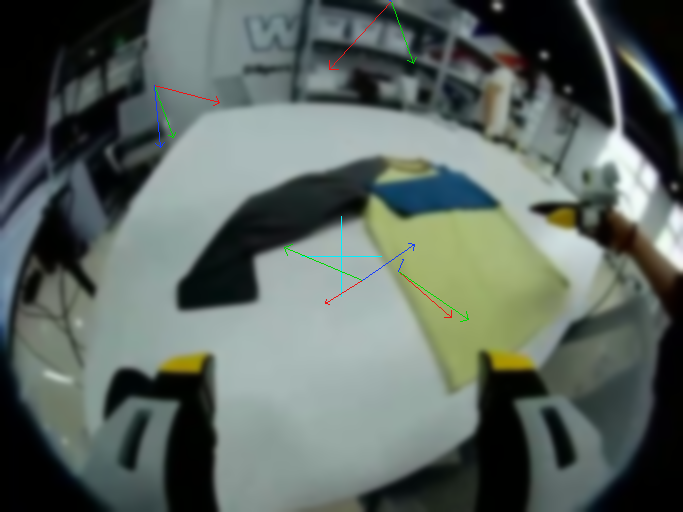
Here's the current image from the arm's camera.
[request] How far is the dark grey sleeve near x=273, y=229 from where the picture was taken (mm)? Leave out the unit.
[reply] 265
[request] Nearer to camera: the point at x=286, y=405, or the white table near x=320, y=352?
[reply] point at x=286, y=405
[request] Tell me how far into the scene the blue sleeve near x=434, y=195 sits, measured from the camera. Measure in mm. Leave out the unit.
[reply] 388
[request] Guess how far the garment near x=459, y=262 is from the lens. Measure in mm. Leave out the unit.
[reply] 278
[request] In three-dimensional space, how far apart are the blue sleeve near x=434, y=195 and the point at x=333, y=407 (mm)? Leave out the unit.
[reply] 374
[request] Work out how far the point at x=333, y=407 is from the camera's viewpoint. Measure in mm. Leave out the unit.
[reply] 150
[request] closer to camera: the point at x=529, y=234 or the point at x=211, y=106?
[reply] point at x=529, y=234
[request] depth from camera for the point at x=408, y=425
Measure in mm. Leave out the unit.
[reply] 143
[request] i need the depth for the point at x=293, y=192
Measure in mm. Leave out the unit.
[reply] 316
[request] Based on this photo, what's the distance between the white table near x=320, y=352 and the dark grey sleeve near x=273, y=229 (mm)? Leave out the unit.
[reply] 157
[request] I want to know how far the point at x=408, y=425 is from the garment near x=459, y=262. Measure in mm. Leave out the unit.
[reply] 213
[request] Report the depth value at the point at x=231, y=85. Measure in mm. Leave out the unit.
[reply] 1309
